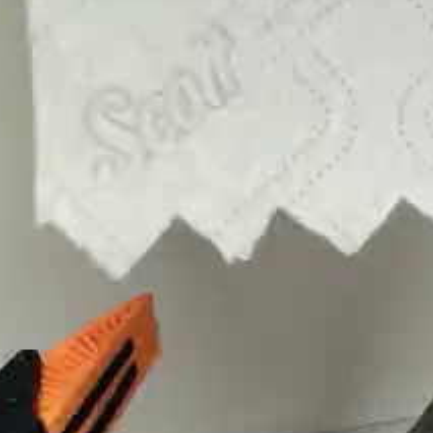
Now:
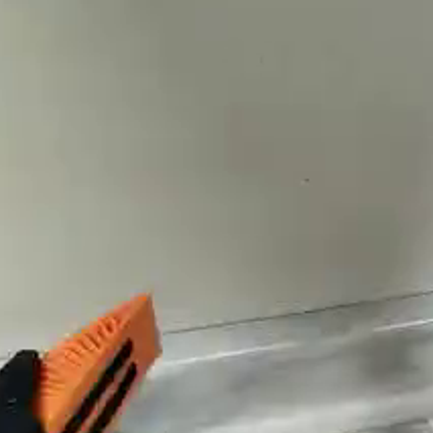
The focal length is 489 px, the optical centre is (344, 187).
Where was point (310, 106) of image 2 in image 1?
[277, 265]
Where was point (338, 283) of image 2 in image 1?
[297, 417]
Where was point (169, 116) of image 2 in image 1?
[169, 273]
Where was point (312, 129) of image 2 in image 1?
[278, 282]
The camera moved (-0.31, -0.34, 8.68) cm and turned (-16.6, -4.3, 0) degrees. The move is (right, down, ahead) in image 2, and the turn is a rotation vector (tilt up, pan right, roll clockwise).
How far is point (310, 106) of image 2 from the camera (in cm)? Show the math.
Same point in image 1: (277, 265)
Lens distortion: small
Corrected for the turn = (277, 265) rotated by (16.6, 4.3, 0) degrees = (315, 122)
Parallax in y = 122 - 106 = 16 px
Pixels from centre = 122 - 187 = -65 px
Depth = (focal length * move down - pixels from centre * move ahead) / parallax = (489 * (-0.34) - (-65) * 8.68) / 16 = (-166.26 - (-564.2)) / 16 = 397.94 / 16 = 24.9 cm
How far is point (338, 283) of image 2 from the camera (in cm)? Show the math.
Same point in image 1: (297, 417)
Lens distortion: small
Corrected for the turn = (297, 417) rotated by (16.6, 4.3, 0) degrees = (336, 260)
Parallax in y = 260 - 283 = -23 px
Pixels from centre = 260 - 187 = 73 px
Depth = (focal length * move down - pixels from centre * move ahead) / parallax = (489 * (-0.34) - 73 * 8.68) / (-23) = (-166.26 - 633.64) / (-23) = -799.9 / (-23) = 34.8 cm
